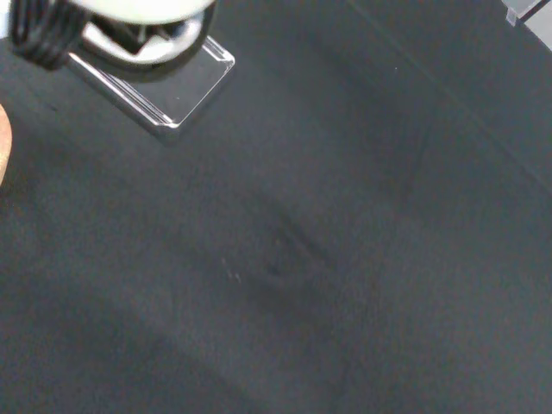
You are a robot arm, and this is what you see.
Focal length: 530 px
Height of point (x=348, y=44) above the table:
0.0 inches
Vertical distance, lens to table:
11.1 inches
